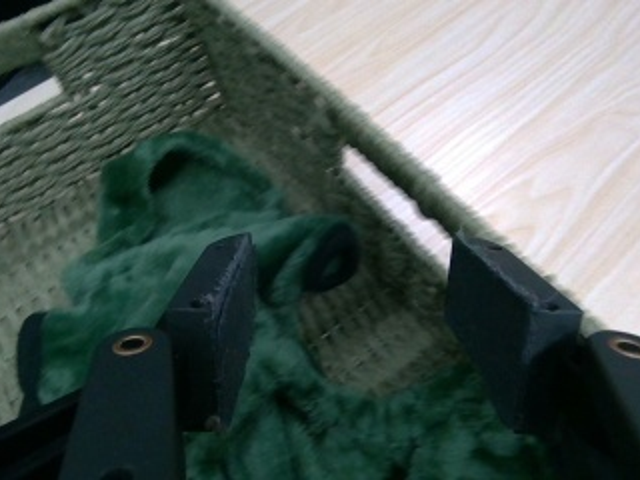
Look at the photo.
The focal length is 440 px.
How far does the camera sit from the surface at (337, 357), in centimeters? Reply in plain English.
Looking through the camera, the surface at (337, 357) is about 23.8cm away.
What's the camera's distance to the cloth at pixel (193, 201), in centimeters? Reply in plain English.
In this image, the depth of the cloth at pixel (193, 201) is roughly 27.8cm.
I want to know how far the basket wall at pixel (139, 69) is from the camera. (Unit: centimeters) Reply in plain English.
The basket wall at pixel (139, 69) has a depth from the camera of 26.4cm.
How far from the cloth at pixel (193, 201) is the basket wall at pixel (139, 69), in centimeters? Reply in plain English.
The distance of the basket wall at pixel (139, 69) from the cloth at pixel (193, 201) is about 8.7cm.
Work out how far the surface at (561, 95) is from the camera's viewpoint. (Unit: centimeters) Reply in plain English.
From the viewpoint of this photo, the surface at (561, 95) is 32.2cm away.
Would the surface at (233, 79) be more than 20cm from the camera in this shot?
yes
